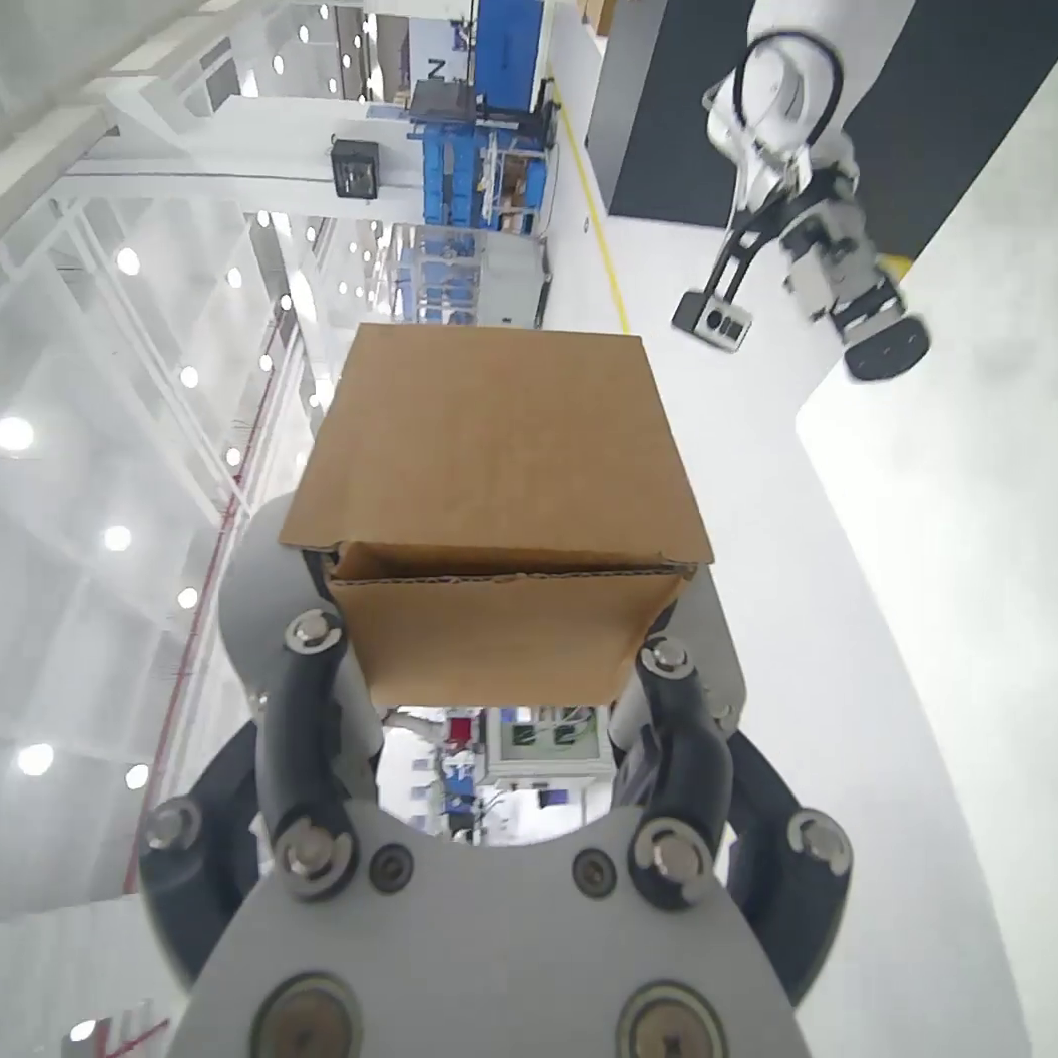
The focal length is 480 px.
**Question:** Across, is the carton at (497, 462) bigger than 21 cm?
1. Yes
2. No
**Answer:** 2

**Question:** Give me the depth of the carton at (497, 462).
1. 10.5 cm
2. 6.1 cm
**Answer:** 1

